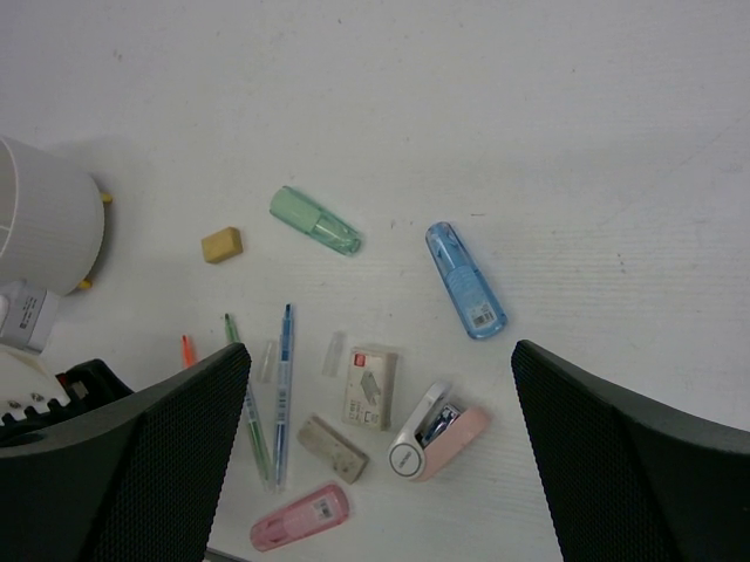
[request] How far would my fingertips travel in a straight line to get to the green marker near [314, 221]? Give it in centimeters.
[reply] About 22cm.
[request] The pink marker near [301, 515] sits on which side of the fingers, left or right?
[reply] Left.
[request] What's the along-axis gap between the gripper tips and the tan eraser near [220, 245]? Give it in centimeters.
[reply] Approx. 19cm.
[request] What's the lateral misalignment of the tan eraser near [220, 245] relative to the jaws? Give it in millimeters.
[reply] 137mm left, approximately.
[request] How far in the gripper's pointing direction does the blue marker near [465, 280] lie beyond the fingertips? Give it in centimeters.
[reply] Still 12cm.
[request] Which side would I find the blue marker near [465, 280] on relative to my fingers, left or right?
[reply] Right, no doubt.
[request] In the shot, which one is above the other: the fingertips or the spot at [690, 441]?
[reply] In the shot, the fingertips are above the spot at [690, 441].
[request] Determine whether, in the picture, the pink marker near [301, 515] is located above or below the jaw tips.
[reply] In the picture, the pink marker near [301, 515] is below the jaw tips.
